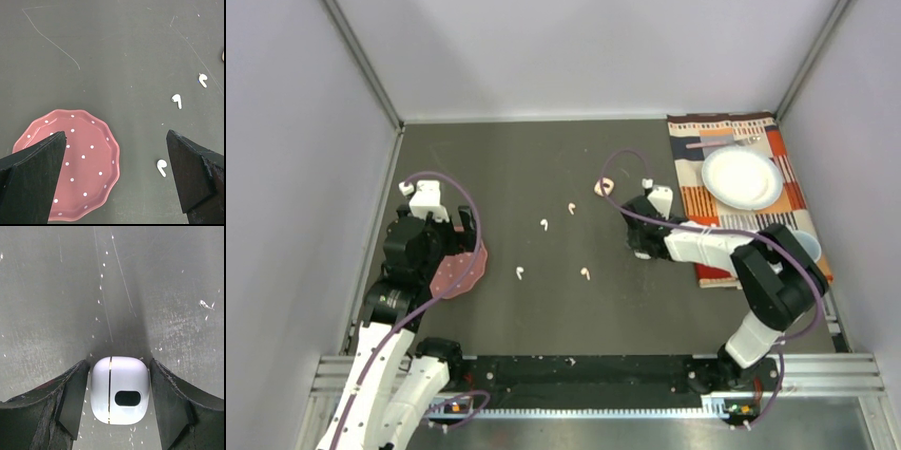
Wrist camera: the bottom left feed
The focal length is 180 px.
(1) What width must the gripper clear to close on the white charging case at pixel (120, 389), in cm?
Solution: 4.4 cm
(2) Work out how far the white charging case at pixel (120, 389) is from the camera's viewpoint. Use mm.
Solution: 133 mm
